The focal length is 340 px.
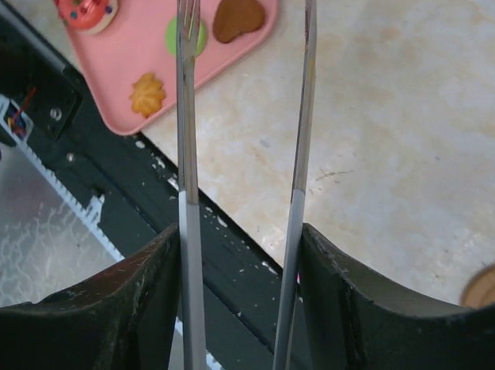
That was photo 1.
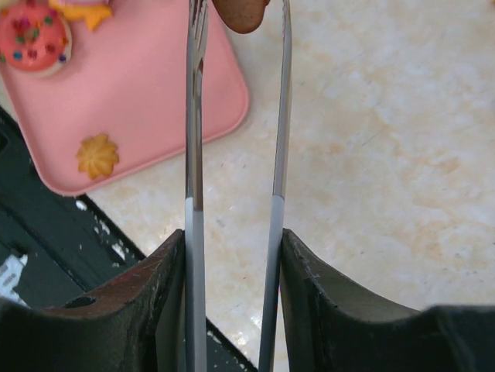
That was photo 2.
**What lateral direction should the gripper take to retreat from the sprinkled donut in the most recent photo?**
right

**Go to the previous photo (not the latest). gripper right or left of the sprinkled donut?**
right

